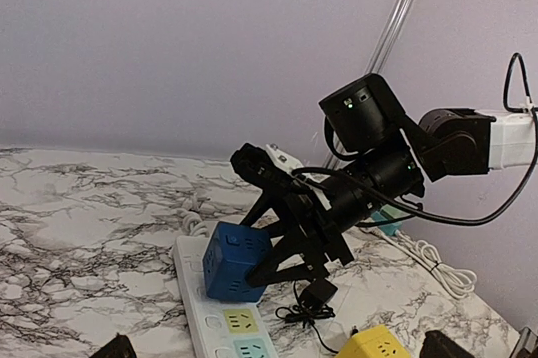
[request] Gripper stays still; the blue cube at pixel (236, 249) moves. Left or right in the image to align?
[reply] Right.
[request] Advancing 47 centimeters: do the gripper fingertips pass the blue cube at pixel (236, 249)? Return a boolean.
[reply] True
